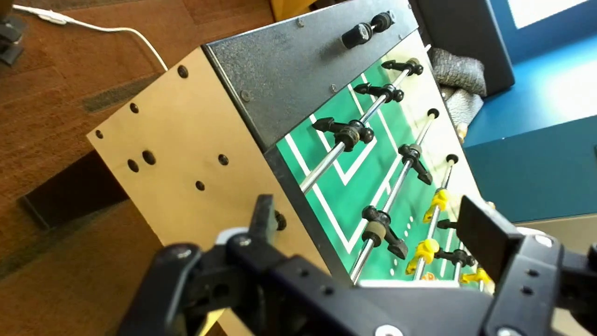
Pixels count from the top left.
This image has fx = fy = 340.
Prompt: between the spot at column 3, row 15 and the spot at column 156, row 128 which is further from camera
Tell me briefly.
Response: The spot at column 3, row 15 is the farther one.

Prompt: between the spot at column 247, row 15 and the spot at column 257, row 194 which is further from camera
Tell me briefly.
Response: The spot at column 247, row 15 is the farther one.

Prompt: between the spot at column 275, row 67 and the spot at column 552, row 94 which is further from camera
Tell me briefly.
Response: The spot at column 552, row 94 is the farther one.

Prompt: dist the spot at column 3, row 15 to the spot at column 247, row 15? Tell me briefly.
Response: ~49.4 inches

